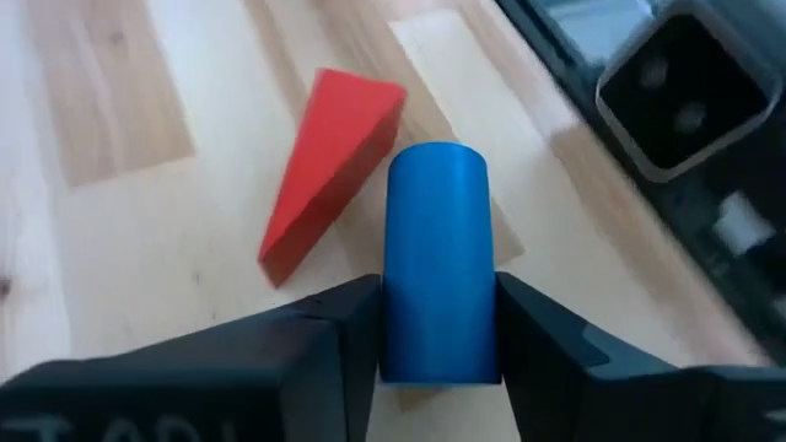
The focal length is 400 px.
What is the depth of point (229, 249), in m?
0.12
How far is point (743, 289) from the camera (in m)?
0.14
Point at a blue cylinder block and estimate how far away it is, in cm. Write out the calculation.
Position in the image: (439, 265)
Endpoints: (440, 141), (440, 386)
Span in pixels = 386 - 141 = 245 px
Real span ≈ 6.0 cm
Depth = focal length × real span / span in pixels = 400 × 6.0 / 245 = 9.8 cm
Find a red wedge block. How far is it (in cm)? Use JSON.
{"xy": [328, 166], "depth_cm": 10.4}
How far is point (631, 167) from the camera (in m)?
0.15
